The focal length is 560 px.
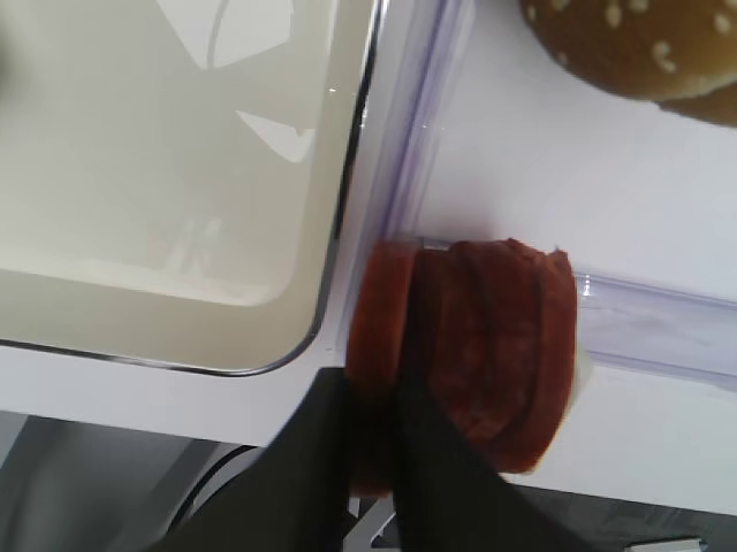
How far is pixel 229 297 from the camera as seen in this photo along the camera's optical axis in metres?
0.193

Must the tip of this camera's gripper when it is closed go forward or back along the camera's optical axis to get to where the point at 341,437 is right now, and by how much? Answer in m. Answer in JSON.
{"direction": "back", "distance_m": 0.019}

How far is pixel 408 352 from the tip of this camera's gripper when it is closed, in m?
0.021

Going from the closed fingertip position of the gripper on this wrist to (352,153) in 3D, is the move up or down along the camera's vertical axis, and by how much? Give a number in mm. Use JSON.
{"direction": "up", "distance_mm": 62}

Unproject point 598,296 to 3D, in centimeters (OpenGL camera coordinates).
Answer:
(7.9, -1.3, -19.6)

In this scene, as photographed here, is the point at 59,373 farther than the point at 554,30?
Yes

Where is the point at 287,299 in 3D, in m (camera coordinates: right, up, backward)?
(-0.029, -0.014, -0.191)

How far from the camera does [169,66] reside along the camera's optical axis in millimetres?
154

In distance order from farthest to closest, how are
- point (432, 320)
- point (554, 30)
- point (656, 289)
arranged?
point (656, 289), point (432, 320), point (554, 30)

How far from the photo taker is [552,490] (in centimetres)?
25.3

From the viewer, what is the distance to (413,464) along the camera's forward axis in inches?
3.26

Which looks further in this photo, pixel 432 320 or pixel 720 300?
pixel 720 300

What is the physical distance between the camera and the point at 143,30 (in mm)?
149

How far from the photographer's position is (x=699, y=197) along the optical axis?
0.178 metres

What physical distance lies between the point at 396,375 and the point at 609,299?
0.119 meters

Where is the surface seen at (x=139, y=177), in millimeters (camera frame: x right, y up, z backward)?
(-70, 24, -170)

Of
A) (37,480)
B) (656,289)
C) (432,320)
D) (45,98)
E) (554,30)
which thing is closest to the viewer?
(554,30)

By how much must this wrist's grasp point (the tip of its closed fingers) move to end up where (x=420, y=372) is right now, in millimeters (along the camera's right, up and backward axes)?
(12, 6, -14)

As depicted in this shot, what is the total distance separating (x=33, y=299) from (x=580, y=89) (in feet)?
0.589

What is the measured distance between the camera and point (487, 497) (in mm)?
72

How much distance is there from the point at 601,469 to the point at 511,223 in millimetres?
131

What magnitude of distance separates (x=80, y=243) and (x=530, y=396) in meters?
0.145

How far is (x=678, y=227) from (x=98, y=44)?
0.181m

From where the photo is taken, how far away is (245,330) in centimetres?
18.8

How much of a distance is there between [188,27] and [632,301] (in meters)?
0.166

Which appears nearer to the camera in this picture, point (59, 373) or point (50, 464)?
point (59, 373)

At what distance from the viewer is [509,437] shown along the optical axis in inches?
5.25
